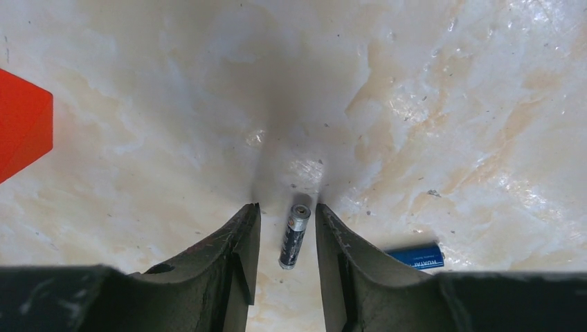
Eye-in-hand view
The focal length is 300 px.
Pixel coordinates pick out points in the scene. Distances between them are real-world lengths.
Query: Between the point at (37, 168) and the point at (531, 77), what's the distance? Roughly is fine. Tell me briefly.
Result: Around 232mm, point to point.
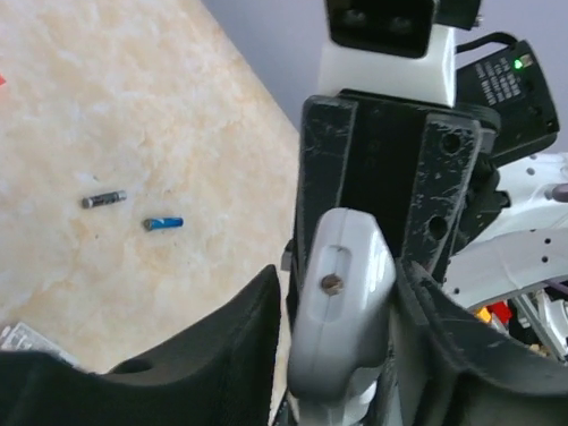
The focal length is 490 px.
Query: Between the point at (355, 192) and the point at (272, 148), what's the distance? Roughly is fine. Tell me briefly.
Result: Around 550mm, point to point.
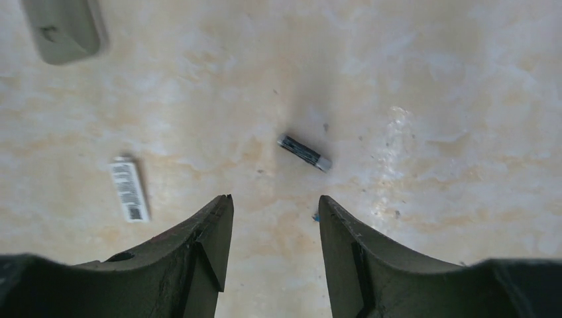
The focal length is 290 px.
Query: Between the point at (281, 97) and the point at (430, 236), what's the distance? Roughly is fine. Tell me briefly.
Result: Around 152mm, point to point.
